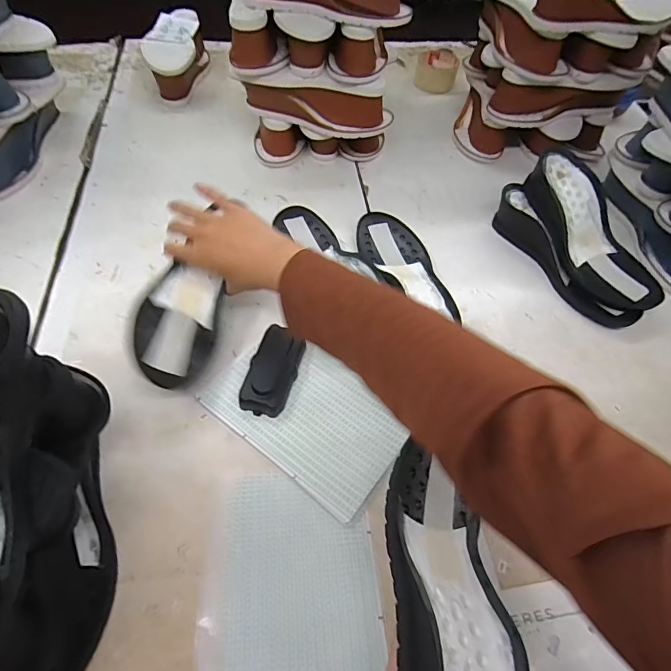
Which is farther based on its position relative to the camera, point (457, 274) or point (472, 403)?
point (457, 274)

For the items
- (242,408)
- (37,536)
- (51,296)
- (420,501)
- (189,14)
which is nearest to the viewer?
(37,536)

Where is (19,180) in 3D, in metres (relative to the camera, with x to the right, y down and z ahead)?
(-0.481, -0.236, 0.657)

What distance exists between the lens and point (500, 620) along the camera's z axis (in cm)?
30.2

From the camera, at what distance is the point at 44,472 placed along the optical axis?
0.967 ft

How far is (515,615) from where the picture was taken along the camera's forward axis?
37.9cm

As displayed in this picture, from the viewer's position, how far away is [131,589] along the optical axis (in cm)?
36.8

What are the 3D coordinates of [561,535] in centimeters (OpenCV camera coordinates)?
(11.6, 10.3, 22.3)

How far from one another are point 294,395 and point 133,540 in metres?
0.201

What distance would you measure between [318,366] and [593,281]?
0.395 metres

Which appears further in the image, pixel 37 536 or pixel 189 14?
pixel 189 14

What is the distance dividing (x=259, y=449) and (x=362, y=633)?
18.5 cm

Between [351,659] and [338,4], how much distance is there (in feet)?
2.445

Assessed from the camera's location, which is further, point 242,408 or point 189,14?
point 189,14

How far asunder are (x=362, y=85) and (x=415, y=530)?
1.996 ft

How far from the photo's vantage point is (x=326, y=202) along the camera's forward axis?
69.5 cm

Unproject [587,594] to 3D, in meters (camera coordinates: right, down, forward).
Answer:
(0.125, 0.129, 0.215)

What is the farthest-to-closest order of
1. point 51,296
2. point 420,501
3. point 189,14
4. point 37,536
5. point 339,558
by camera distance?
point 189,14 → point 51,296 → point 339,558 → point 420,501 → point 37,536

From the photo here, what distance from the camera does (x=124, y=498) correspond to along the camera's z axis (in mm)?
410

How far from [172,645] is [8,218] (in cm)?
59.1

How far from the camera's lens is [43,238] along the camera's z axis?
23.37 inches

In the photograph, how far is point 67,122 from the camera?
74.6 centimetres

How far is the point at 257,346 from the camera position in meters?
0.504
